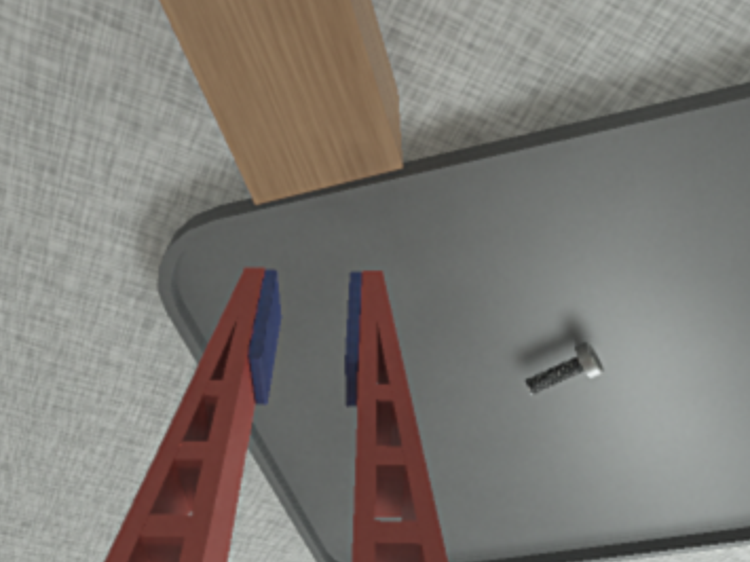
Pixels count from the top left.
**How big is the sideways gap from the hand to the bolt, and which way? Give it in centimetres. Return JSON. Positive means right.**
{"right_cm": 9.6}

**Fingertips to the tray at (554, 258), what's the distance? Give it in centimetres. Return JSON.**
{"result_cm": 17.4}

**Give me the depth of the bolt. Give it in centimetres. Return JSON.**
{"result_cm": 29.7}

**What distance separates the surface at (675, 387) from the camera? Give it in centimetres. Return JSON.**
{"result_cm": 31.6}

